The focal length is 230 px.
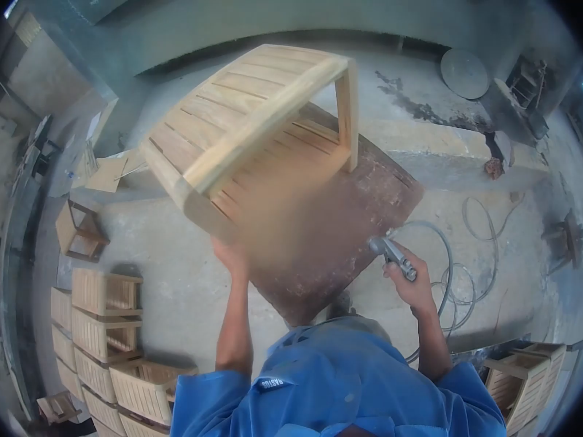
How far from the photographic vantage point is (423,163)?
3.680 feet

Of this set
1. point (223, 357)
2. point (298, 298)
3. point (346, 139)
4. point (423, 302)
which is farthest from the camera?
point (298, 298)

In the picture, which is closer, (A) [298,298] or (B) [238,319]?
(B) [238,319]

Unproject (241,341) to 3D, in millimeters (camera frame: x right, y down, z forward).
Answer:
(-97, 246, 391)

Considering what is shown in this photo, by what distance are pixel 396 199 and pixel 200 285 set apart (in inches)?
51.83

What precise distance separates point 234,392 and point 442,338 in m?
0.36

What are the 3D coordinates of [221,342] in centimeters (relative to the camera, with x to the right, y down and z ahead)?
(-13.7, 24.9, 38.2)

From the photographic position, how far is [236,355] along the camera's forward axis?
368 mm

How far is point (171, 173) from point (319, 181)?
1.595 feet

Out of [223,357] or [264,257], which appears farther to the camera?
[264,257]

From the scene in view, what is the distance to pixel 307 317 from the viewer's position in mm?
712

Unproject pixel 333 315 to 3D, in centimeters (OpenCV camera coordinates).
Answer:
(25.1, 57.6, 123.5)

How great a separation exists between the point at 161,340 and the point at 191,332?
1.095 feet

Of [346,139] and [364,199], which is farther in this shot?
[364,199]

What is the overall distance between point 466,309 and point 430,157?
107.3 centimetres

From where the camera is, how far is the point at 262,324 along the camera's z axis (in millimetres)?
1334

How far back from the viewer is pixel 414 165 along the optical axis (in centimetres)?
114.2

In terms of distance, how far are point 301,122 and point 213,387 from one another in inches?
32.13

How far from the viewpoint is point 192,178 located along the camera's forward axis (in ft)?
1.05

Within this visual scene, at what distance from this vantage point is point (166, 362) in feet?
4.29

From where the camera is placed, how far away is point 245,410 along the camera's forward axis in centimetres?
19.7

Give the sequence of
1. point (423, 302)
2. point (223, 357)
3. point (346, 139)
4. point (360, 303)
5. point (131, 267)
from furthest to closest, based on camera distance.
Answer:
point (131, 267) → point (360, 303) → point (346, 139) → point (223, 357) → point (423, 302)

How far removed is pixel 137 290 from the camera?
143.6 cm
